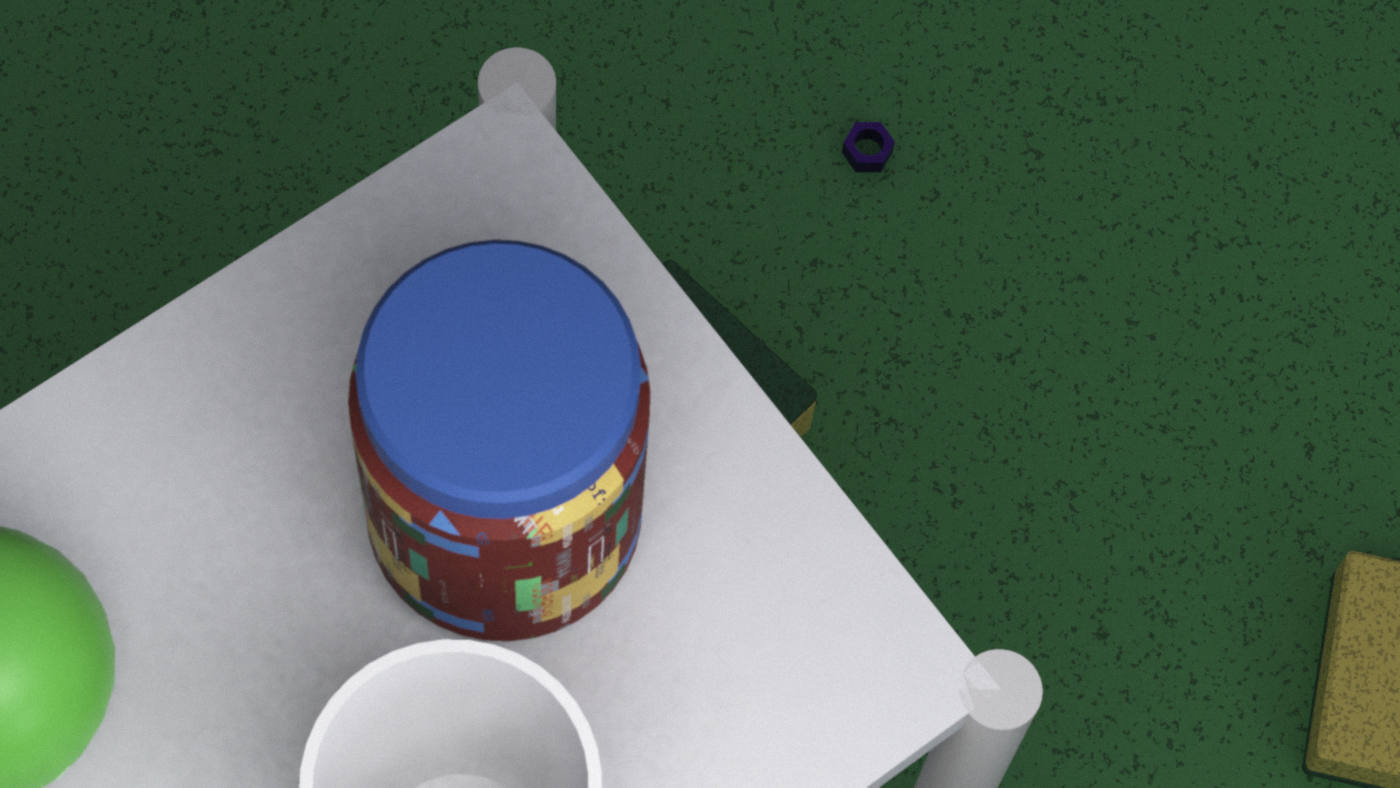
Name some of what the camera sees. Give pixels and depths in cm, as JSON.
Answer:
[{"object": "jar", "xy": [501, 438], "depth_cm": 73.0}]

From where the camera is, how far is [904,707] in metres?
0.820

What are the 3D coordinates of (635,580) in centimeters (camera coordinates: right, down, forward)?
(-1.7, 4.9, 83.0)

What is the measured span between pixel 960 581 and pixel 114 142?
15.94 inches

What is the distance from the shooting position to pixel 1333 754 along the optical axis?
1246 mm

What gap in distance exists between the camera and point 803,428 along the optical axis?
130.6cm

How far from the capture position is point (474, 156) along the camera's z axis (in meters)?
0.873

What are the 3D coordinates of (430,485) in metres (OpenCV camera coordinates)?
(-0.062, 0.021, 0.726)

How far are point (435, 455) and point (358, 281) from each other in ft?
0.464

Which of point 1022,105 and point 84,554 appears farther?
point 1022,105

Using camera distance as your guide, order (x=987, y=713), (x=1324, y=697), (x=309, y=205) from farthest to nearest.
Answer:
1. (x=309, y=205)
2. (x=1324, y=697)
3. (x=987, y=713)

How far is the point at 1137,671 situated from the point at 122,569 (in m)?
0.569

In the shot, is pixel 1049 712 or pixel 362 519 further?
pixel 1049 712

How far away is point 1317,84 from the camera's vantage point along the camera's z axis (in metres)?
1.388

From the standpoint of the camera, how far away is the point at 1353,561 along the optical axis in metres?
1.276

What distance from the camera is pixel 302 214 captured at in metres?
1.344

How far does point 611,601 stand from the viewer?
32.58 inches

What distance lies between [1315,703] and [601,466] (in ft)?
2.010
